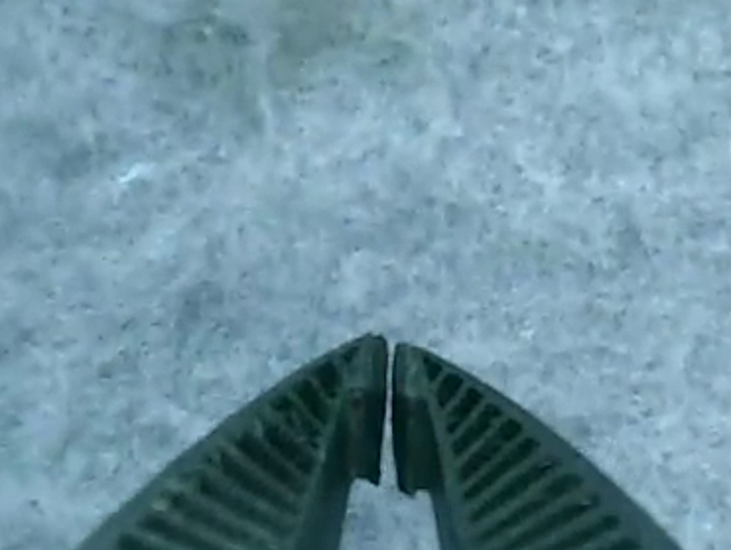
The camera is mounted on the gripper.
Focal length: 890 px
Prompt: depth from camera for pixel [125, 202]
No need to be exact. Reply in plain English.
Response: Pixel [125, 202] lies at roughly 15 centimetres from the camera.

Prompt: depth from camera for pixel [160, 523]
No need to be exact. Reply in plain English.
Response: Pixel [160, 523] lies at roughly 9 centimetres from the camera.

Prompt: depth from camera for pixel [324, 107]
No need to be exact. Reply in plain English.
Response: Pixel [324, 107] lies at roughly 14 centimetres from the camera.

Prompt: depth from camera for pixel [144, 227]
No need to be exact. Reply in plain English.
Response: Pixel [144, 227] lies at roughly 15 centimetres from the camera.

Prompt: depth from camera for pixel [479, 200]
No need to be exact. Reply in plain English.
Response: Pixel [479, 200] lies at roughly 14 centimetres from the camera.

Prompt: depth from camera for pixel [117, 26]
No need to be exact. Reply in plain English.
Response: Pixel [117, 26] lies at roughly 15 centimetres from the camera.

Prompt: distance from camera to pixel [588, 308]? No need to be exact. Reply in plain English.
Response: Pixel [588, 308] lies at roughly 13 centimetres from the camera.

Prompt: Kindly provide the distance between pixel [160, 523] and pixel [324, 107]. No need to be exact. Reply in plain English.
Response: As the crow flies, pixel [160, 523] to pixel [324, 107] is 7 centimetres.

